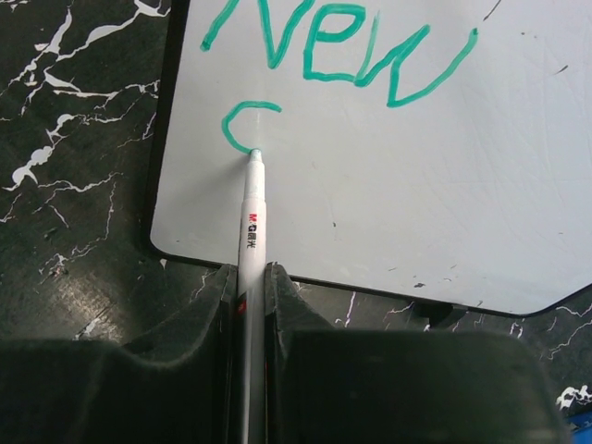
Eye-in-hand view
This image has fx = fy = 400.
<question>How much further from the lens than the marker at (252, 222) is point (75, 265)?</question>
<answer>92 millimeters.</answer>
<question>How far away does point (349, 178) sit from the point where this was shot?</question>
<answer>194 millimeters.</answer>
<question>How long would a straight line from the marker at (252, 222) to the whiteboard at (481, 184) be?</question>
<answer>120 millimeters.</answer>
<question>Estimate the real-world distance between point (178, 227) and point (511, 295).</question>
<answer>234 millimeters.</answer>
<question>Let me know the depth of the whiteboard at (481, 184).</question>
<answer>200 millimeters.</answer>
